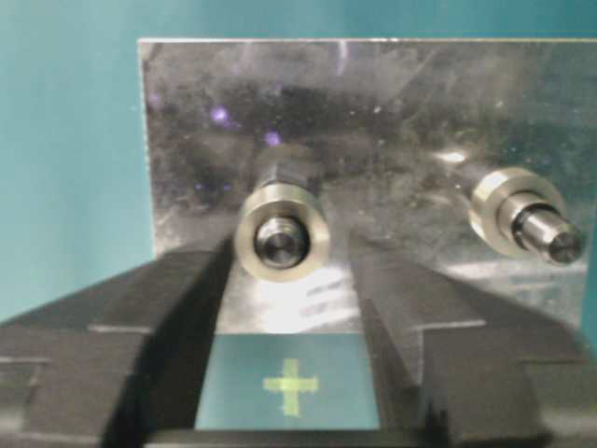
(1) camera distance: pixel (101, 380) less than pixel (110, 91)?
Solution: Yes
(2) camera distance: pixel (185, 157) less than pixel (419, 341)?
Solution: No
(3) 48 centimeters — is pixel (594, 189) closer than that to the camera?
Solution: Yes
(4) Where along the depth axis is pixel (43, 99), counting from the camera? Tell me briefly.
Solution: Roughly 21.1 centimeters.
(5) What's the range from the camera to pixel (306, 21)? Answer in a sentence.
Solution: I'd estimate 20.5 centimeters.
